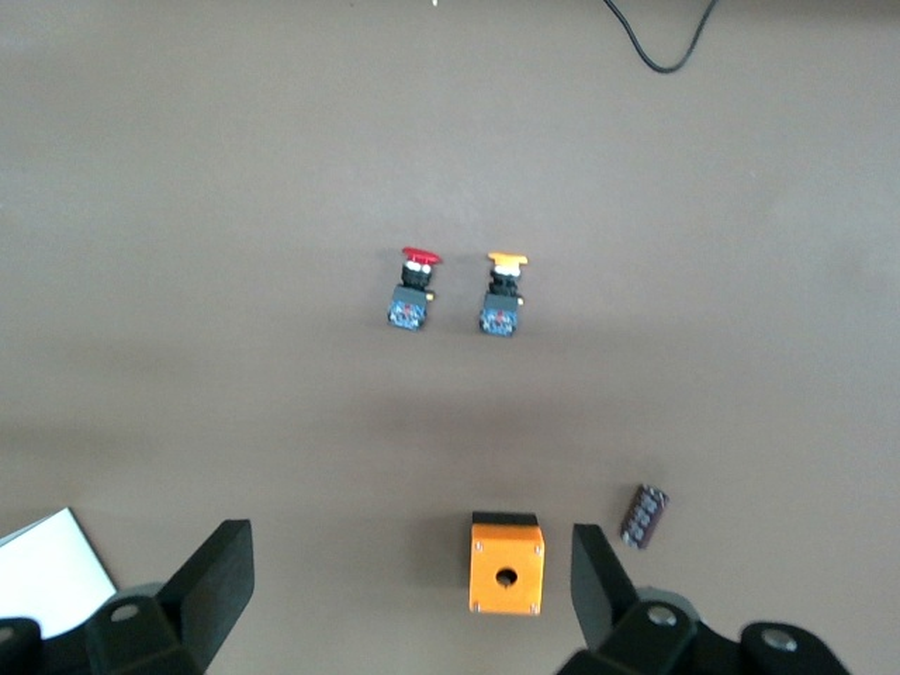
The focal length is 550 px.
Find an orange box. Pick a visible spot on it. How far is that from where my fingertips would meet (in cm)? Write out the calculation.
Where the fingertips would meet: at (417, 537), depth ≈ 16.4 cm
Orange box: at (508, 547), depth ≈ 53.9 cm
Forward = object depth - fingertip depth = 53.9 - 16.4 = 37.5 cm
Right of the fingertips ≈ 6.5 cm
Down from the fingertips ≈ 14.7 cm
Distance = √(forward² + right² + down²) = √(37.5² + 6.5² + 14.7²) = 40.8 cm
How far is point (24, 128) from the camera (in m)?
0.547
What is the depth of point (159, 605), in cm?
11.2
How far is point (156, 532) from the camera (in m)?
0.613
